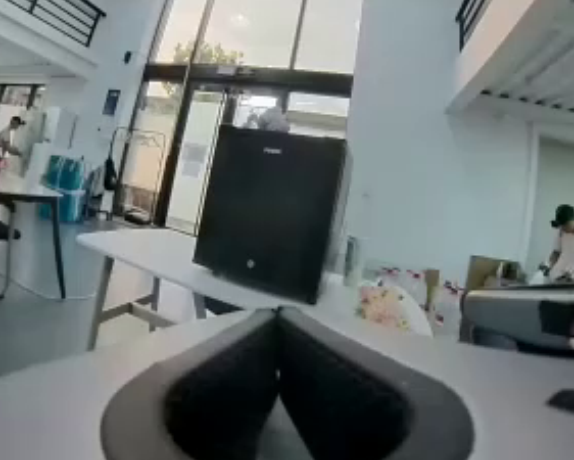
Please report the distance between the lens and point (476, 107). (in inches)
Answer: 128.5 inches
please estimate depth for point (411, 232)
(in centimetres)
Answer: 361.1 centimetres
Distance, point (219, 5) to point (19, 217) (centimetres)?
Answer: 456.8 centimetres
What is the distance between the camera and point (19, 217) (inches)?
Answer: 133.2 inches
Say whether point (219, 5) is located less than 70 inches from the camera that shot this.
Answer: nope
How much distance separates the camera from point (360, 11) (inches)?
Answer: 146.9 inches
